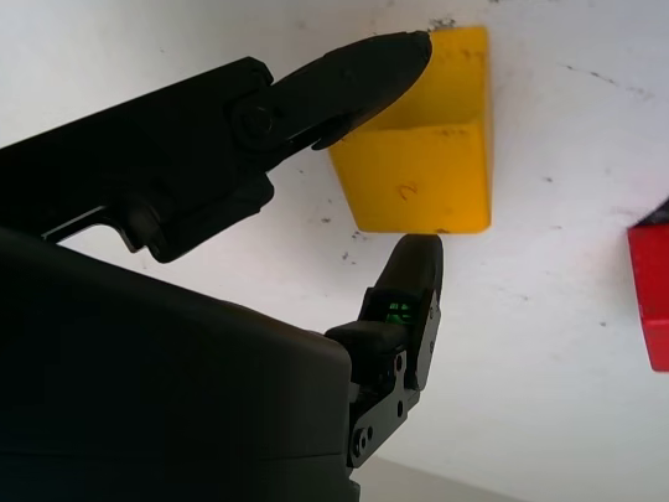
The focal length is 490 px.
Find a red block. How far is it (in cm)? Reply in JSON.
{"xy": [663, 294], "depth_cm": 18.3}
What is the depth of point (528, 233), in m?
0.23
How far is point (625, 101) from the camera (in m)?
0.16
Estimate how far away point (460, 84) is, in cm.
14.3
